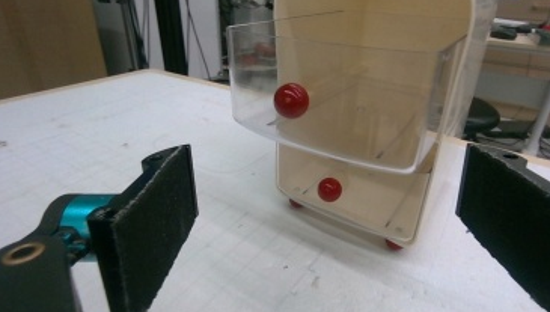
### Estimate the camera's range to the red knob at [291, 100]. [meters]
0.157 meters

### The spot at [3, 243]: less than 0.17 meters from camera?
no

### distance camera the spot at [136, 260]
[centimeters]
7.0 centimeters

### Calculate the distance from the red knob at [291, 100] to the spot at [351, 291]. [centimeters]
13.7 centimeters

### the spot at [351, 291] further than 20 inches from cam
no

